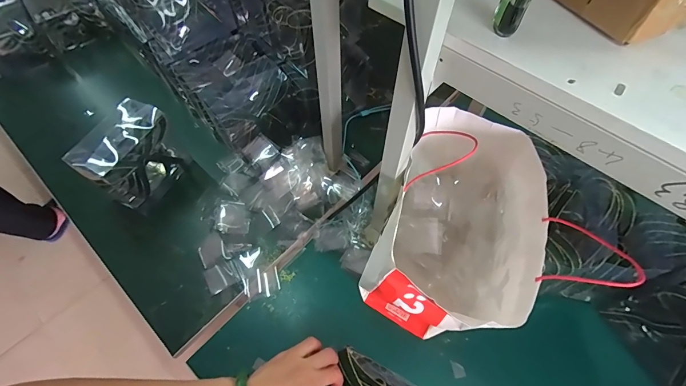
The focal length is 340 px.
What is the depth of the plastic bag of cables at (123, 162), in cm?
75.0
